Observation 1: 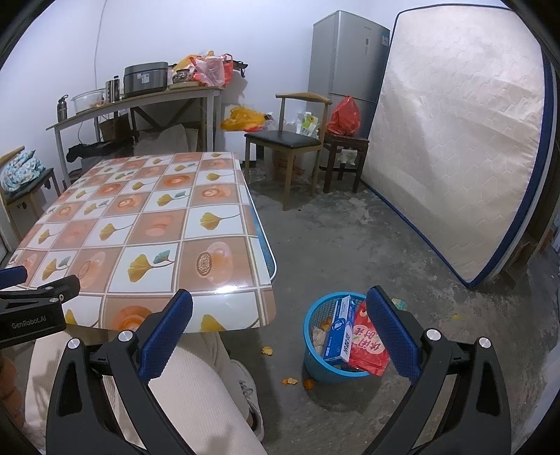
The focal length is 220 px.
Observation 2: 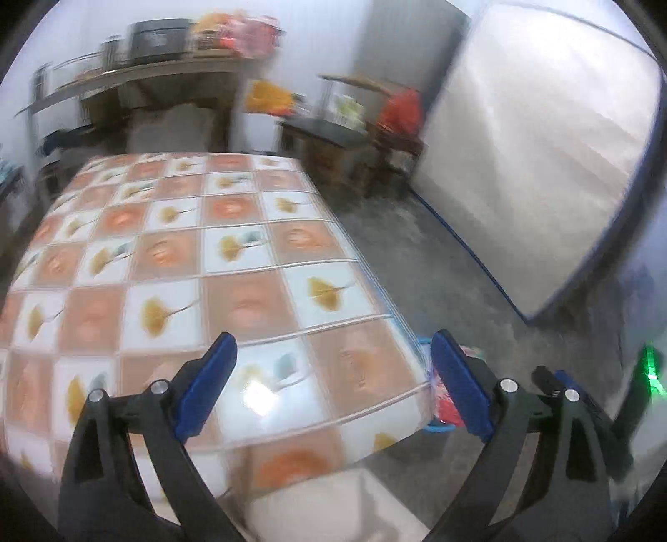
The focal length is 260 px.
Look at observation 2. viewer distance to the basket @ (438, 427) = 0.46m.
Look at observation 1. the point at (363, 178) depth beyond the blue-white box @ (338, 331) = 1.38m.
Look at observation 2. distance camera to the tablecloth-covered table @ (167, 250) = 0.30m.
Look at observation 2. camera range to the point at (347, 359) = 0.26m.
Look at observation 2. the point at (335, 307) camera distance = 0.30m.
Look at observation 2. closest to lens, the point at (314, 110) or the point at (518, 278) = The point at (518, 278).
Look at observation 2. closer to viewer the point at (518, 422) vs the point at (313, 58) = The point at (518, 422).
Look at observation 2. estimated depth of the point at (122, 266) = 0.26m.
